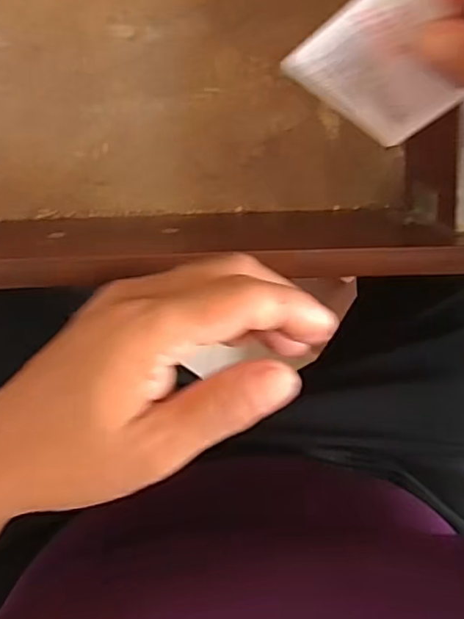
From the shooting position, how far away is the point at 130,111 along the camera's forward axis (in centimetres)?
36.4

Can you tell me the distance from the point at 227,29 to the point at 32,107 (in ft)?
0.444

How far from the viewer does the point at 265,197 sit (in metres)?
0.385

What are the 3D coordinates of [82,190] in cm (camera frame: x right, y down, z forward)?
(-9.9, -8.0, 37.9)

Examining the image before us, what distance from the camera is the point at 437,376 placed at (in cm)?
46.7

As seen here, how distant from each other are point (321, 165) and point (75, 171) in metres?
0.163

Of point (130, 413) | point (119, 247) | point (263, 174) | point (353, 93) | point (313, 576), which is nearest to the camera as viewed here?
point (130, 413)

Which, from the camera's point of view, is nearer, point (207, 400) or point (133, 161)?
point (207, 400)

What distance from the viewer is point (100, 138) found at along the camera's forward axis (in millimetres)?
368

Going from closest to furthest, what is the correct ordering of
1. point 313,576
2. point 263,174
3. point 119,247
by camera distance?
point 313,576 → point 119,247 → point 263,174

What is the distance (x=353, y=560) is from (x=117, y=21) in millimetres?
330

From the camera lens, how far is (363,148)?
1.220 feet

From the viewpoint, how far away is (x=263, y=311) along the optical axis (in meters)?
0.204

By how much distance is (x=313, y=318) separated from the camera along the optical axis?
215 millimetres

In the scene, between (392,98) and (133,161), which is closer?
(392,98)

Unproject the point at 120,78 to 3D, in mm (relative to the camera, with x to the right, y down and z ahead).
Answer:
(-72, -149, 357)

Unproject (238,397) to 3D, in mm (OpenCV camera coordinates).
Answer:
(2, 29, 205)

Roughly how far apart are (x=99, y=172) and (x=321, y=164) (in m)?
0.147

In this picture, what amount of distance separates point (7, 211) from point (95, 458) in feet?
0.786

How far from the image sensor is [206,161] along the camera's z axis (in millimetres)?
376

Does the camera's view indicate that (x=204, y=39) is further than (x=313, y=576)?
Yes

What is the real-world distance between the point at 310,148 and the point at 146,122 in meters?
0.110

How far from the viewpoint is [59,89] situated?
1.176 ft
